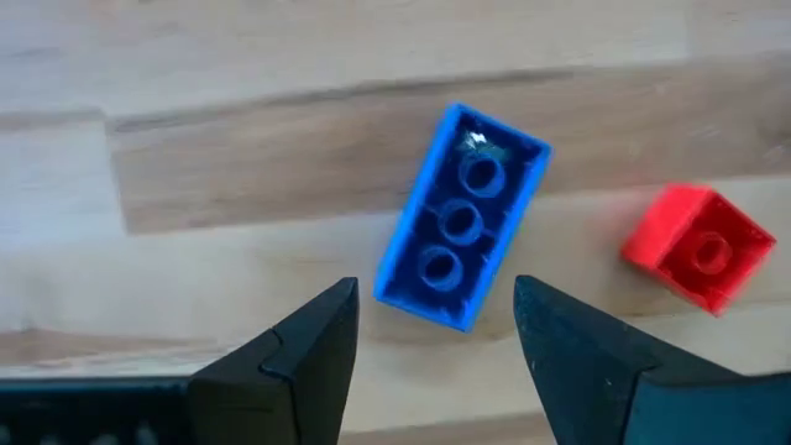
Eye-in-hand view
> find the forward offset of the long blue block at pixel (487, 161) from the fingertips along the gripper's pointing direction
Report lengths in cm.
Around 2.7 cm to go.
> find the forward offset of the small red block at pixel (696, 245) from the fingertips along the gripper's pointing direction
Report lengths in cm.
Around 2.5 cm to go.
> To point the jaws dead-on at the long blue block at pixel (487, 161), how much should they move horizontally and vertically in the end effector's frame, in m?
You'd move 0.015 m to the right and 0.030 m up.
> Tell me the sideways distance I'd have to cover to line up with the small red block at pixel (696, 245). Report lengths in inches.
3.4 in to the right, approximately.
